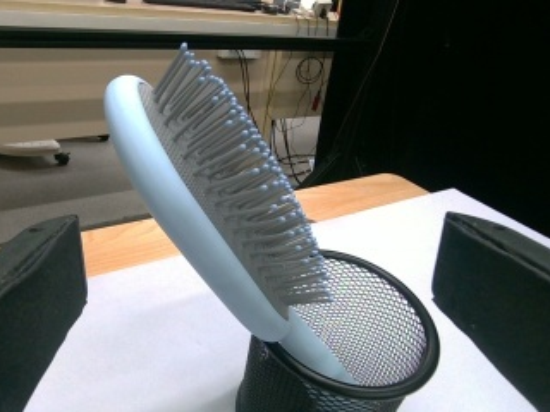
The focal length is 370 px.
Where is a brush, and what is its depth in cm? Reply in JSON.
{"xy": [210, 184], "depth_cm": 11.4}
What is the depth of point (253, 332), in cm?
13.9
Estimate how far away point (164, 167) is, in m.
0.103
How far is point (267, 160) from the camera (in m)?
0.120
